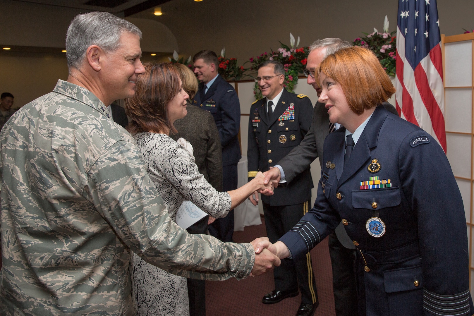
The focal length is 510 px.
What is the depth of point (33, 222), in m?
2.039
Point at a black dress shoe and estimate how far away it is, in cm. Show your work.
Position in the image: (278, 296)
Opposite edges: (262, 300), (298, 292)
Apparent size = √((298 - 262)² + (300 - 292)²) = 37 px
True size ≈ 27.0 cm
Distance = focal length × true size / apparent size = 510 × 27.0 / 37 = 372.2 cm
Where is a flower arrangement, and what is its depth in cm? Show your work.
Position in the image: (288, 61)
Opposite edges: (253, 87), (307, 48)
Apparent size = √((307 - 253)² + (87 - 48)²) = 67 px
True size ≈ 63.5 cm
Distance = focal length × true size / apparent size = 510 × 63.5 / 67 = 483.4 cm
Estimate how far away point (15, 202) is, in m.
2.055
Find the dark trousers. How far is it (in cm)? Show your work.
Position in the image: (290, 266)
Opposite edges: (279, 206), (304, 302)
Apparent size = √((304 - 279)² + (302 - 206)²) = 99 px
True size ≈ 70.3 cm
Distance = focal length × true size / apparent size = 510 × 70.3 / 99 = 362.2 cm
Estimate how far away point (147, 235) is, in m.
2.056
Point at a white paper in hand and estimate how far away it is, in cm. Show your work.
Position in the image: (188, 214)
Opposite edges: (176, 221), (200, 208)
Apparent size = √((200 - 176)² + (221 - 208)²) = 27 px
True size ≈ 15.5 cm
Distance = focal length × true size / apparent size = 510 × 15.5 / 27 = 292.8 cm
